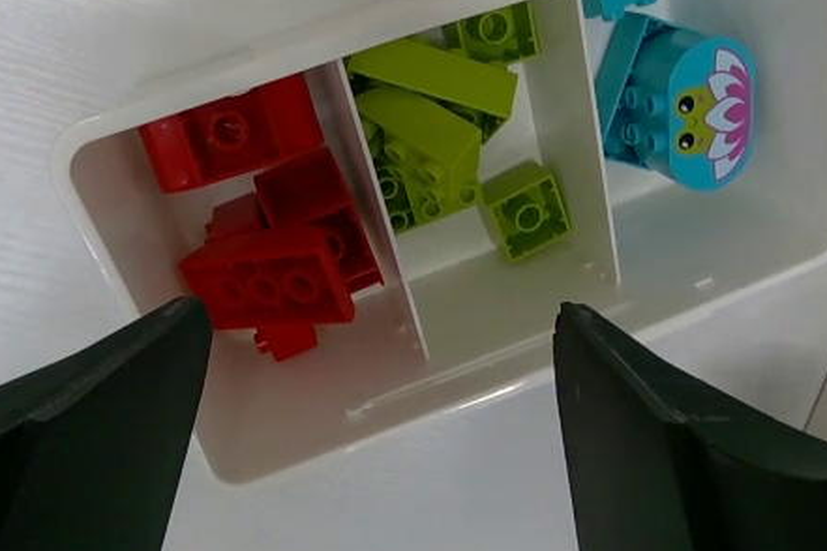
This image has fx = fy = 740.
The lime green brick near column 522, row 199 sits on which side of the fingers, left or right? right
Compute the distance along the gripper's forward axis from the finger tips to the three-compartment container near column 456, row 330. around 8 centimetres
Forward gap along the tool axis between gripper tips and the lime green brick near column 522, row 199? around 14 centimetres
From the wrist camera view, is the three-compartment container on the gripper's left side? no
